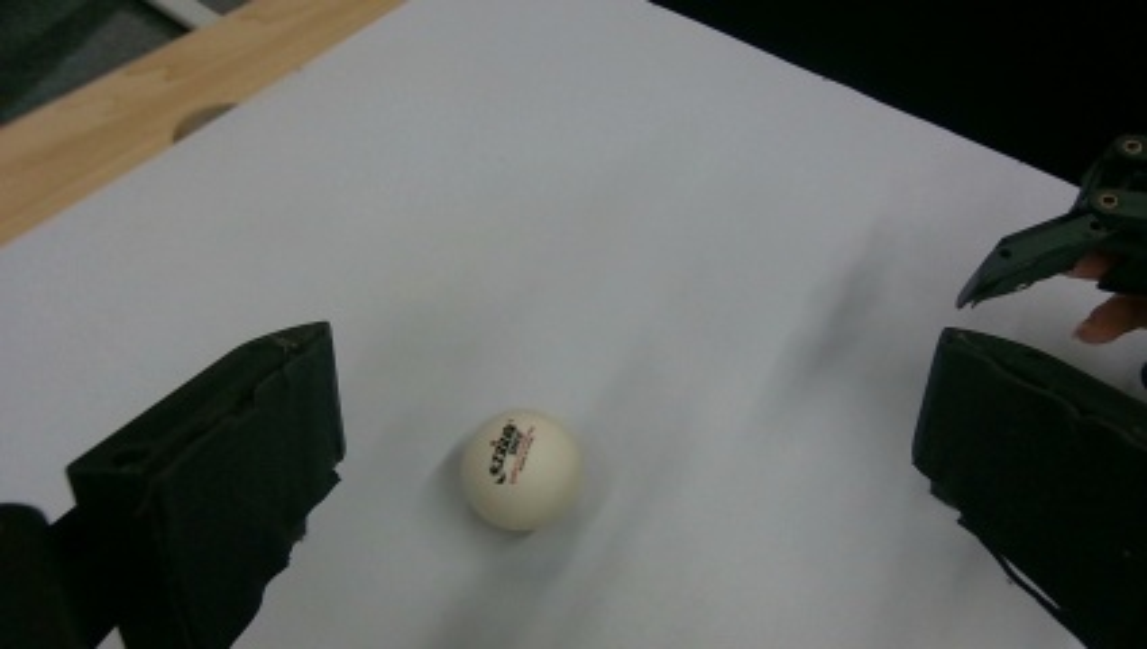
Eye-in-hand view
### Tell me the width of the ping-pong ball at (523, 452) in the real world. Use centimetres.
3.8 cm

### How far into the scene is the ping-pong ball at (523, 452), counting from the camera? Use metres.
0.181 m

